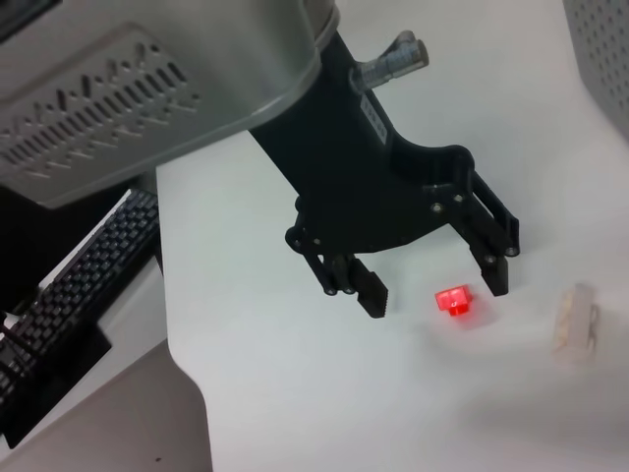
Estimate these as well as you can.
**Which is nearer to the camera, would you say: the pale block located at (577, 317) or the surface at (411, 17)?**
pale block located at (577, 317)

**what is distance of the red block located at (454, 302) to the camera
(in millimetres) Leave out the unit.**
309

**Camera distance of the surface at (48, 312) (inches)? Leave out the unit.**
31.3

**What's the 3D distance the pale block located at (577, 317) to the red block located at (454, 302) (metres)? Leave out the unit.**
0.059

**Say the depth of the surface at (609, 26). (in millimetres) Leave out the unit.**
267

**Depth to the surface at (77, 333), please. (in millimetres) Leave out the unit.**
763

